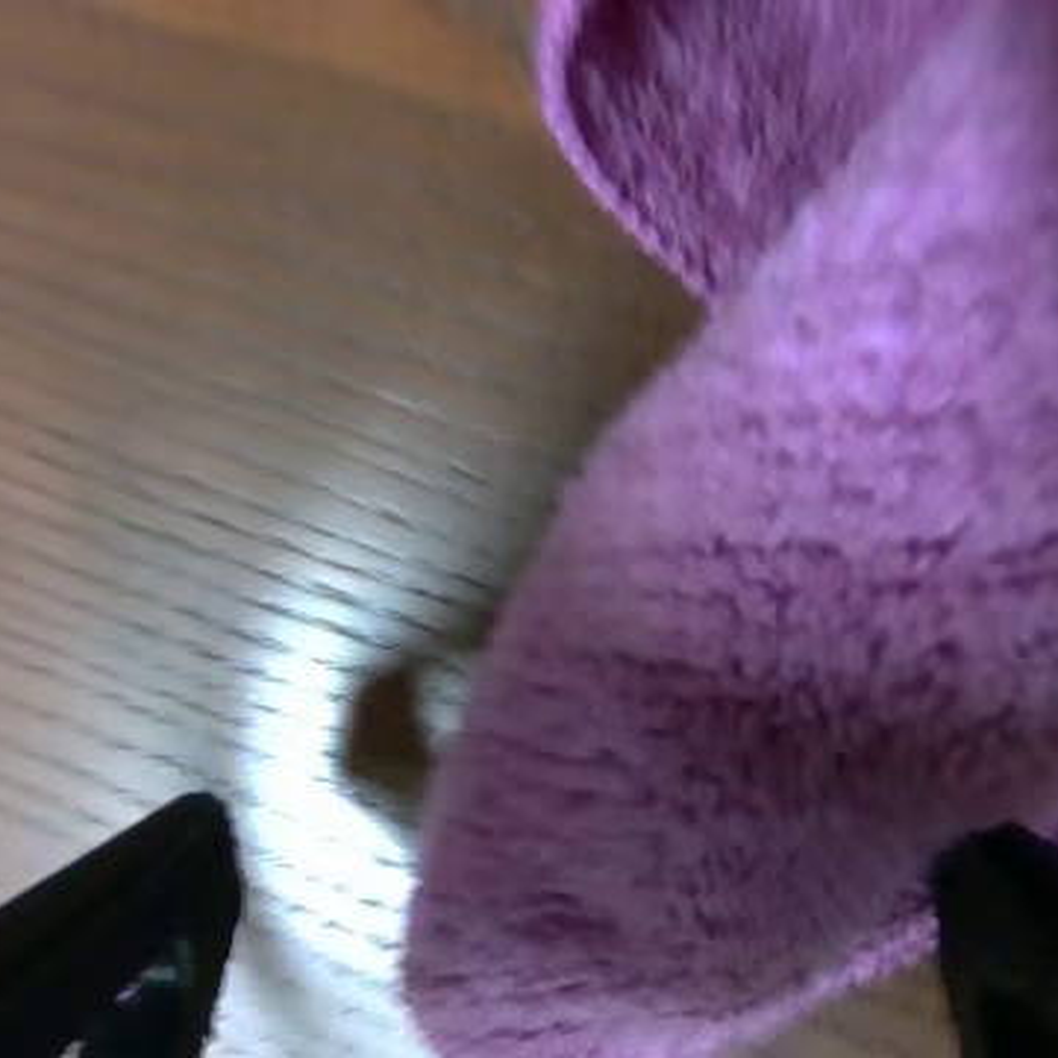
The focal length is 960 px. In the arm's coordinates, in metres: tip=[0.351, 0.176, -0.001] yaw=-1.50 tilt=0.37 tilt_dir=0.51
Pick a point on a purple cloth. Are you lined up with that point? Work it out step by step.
Purple cloth: pixel (1035, 545)
Where the gripper would land: (577, 874)
Gap right in the picture ≈ 0.038 m
Gap up in the picture ≈ 0.035 m
Picture right, in the arm's axes = (cos(yaw), sin(yaw)) = (cos(-1.50), sin(-1.50)) = (0.071, -0.997)
Picture up, in the arm's axes = (-sin(yaw), cos(yaw)) = (0.997, 0.071)
Move = gap right × picture right + gap up × picture up = 0.038 × (0.071, -0.997) + 0.035 × (0.997, 0.071) = (0.038, -0.035) m
Target = tip + move = (0.351, 0.176) + (0.038, -0.035) = (0.389, 0.141) m
Length of the move = √(0.038² + (-0.035)²) = 0.052 m
Lined up (within 0.02 m)? 0.052 ≥ 0.02, so no
